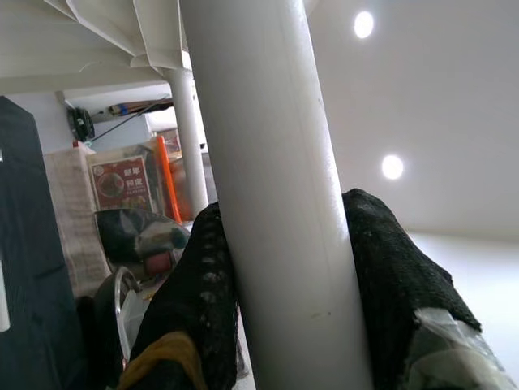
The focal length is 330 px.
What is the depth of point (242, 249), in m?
0.072
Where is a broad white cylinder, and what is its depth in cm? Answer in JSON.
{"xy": [276, 178], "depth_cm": 6.7}
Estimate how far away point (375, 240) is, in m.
0.068
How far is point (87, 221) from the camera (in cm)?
102.1
